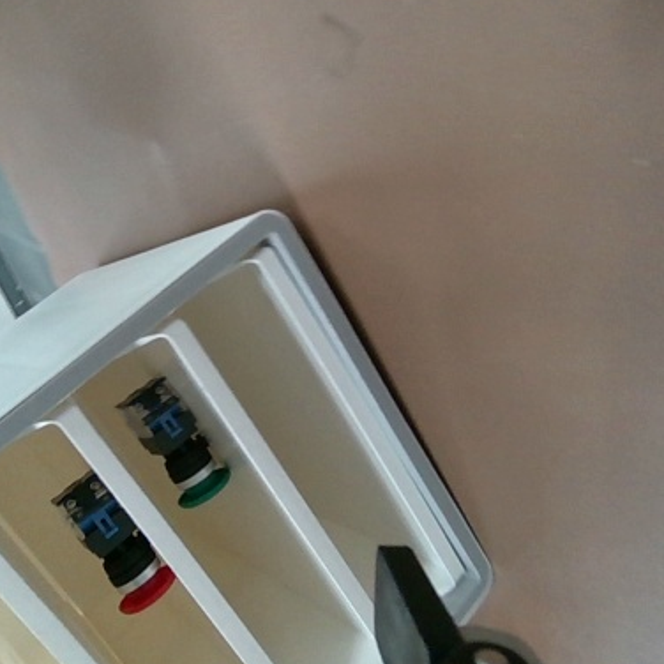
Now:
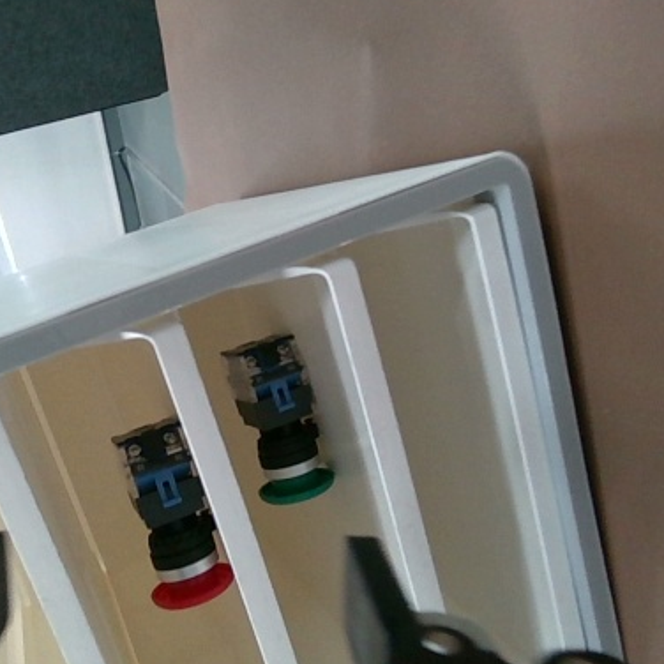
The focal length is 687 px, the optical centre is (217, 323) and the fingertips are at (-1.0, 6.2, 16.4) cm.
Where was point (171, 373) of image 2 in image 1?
[79, 442]
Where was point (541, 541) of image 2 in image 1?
[391, 478]
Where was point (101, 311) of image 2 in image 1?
[17, 415]
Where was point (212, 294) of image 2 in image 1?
[92, 375]
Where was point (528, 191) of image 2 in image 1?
[291, 231]
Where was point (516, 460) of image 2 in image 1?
[348, 418]
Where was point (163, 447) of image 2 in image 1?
[92, 494]
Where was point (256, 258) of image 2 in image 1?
[115, 341]
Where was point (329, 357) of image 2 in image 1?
[193, 388]
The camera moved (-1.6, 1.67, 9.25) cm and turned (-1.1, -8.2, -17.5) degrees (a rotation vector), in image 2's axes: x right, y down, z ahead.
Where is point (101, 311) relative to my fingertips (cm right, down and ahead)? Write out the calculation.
In image 1: (17, 415)
Lens distortion: small
Without the rotation = (17, 415) rotated by (1.1, 8.2, 17.5) degrees = (103, 351)
Shift in y = 351 - 311 = 40 px
Pixels from centre = 351 - 323 = 28 px
Depth = (focal length * move down - pixels from centre * move ahead) / shift = (687 * 1.67 - 28 * 9.25) / 40 = (1147.29 - 259) / 40 = 888.29 / 40 = 22.2 cm
Right of the camera = (x - centre x) * depth / focal length = (101 - 217) * 22.2 / 687 = -3.7 cm
Down from the camera = (y - centre y) * depth / focal length = (311 - 323) * 22.2 / 687 = -0.4 cm
Offset = (right, down, depth) - fingertips = (-3.7, -0.4, 22.2) - (-1.0, 6.2, 16.4) = (-2.7, -6.6, 5.8) cm
Is that point where the fingertips would close? no
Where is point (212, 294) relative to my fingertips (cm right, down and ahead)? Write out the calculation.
In image 1: (92, 375)
Lens distortion: small
Without the rotation = (92, 375) rotated by (1.1, 8.2, 17.5) degrees = (183, 337)
Shift in y = 337 - 294 = 43 px
Pixels from centre = 337 - 323 = 14 px
Depth = (focal length * move down - pixels from centre * move ahead) / shift = (687 * 1.67 - 14 * 9.25) / 43 = (1147.29 - 129.5) / 43 = 1017.79 / 43 = 23.7 cm
Right of the camera = (x - centre x) * depth / focal length = (212 - 217) * 23.7 / 687 = -0.2 cm
Down from the camera = (y - centre y) * depth / focal length = (294 - 323) * 23.7 / 687 = -1.0 cm
Offset = (right, down, depth) - fingertips = (-0.2, -1.0, 23.7) - (-1.0, 6.2, 16.4) = (0.8, -7.2, 7.3) cm
Is that point where the fingertips would close? no
